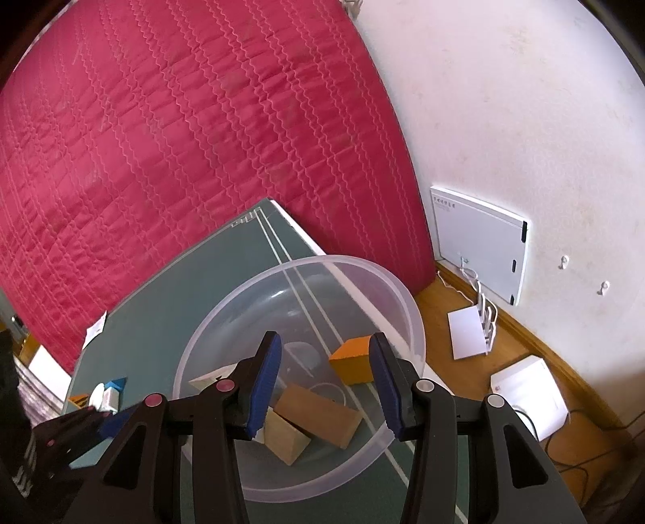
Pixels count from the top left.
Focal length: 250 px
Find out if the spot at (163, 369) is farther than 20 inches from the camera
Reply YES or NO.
NO.
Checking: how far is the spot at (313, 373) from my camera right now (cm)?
19 centimetres.
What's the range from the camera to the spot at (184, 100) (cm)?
47 centimetres.
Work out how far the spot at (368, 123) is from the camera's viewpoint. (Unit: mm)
671 millimetres.
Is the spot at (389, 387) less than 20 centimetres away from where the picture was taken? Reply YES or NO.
YES.
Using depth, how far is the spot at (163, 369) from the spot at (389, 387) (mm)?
322 millimetres.
